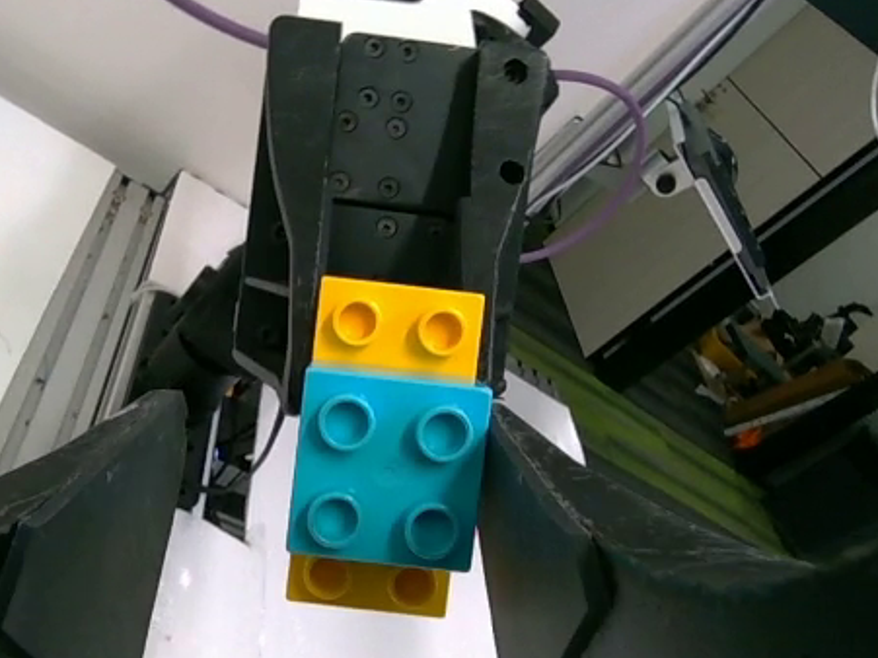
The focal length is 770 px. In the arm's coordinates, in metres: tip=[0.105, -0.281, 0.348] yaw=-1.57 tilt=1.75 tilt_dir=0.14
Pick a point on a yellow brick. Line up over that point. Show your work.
Yellow brick: pixel (376, 326)
Going straight down, the gripper lands at: (321, 413)
Offset right in the picture: about -0.002 m
Offset up in the picture: about 0.005 m
Picture right, in the arm's axes = (cos(yaw), sin(yaw)) = (cos(-1.57), sin(-1.57)) = (0.001, -1.000)
Picture up, in the arm's axes = (-sin(yaw), cos(yaw)) = (1.000, 0.001)
Move = offset right * picture right + offset up * picture up = -0.002 * (0.001, -1.000) + 0.005 * (1.000, 0.001) = (0.005, 0.002) m
New position = tip + move = (0.105, -0.281) + (0.005, 0.002) = (0.110, -0.279) m
Distance to move = sqrt(0.005^2 + 0.002^2) = 0.005 m
Lined up before the move (within 0.02 m)? 0.005 < 0.02, so yes
